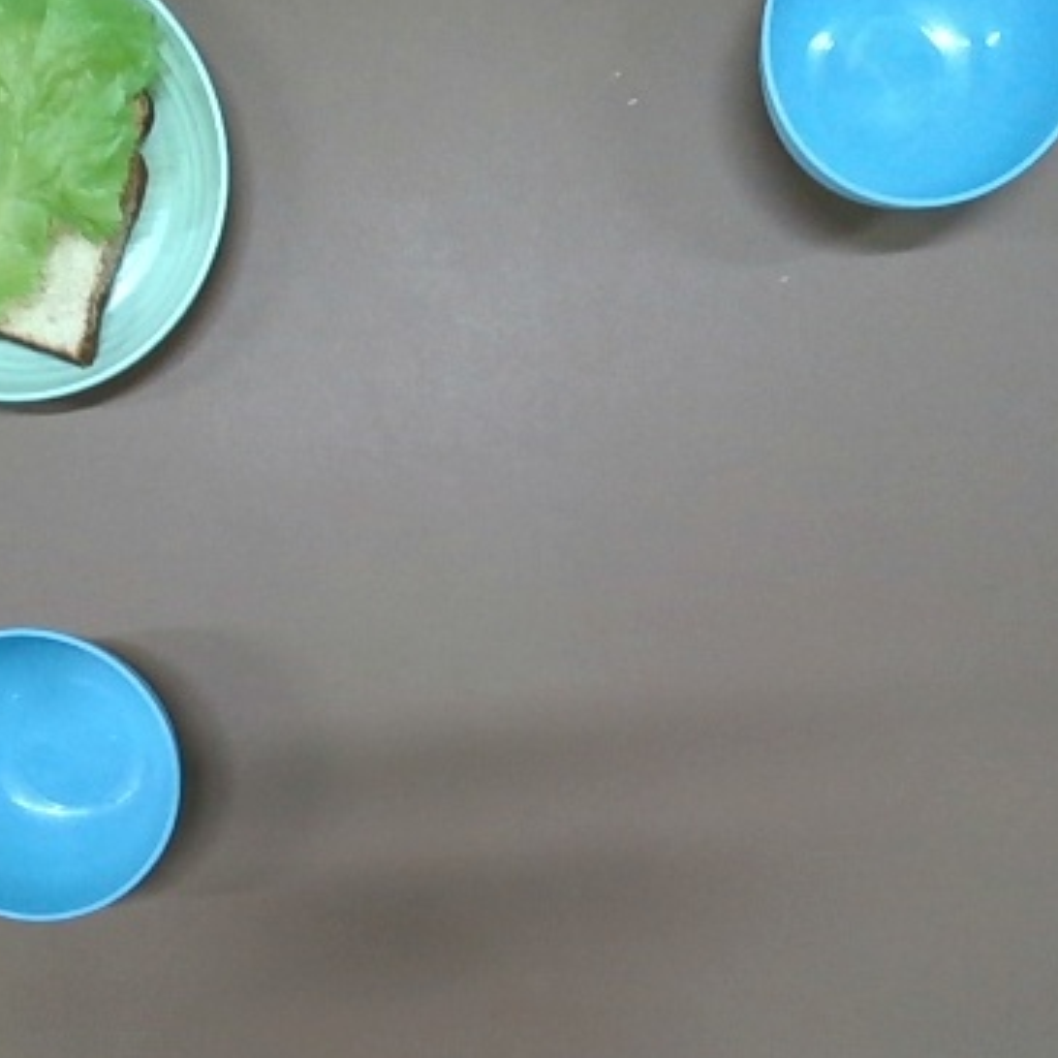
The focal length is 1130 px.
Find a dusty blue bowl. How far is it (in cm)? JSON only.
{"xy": [30, 777], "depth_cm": 54.5}
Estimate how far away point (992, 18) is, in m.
0.475
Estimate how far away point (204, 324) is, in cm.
52.2
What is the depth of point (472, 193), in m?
0.510
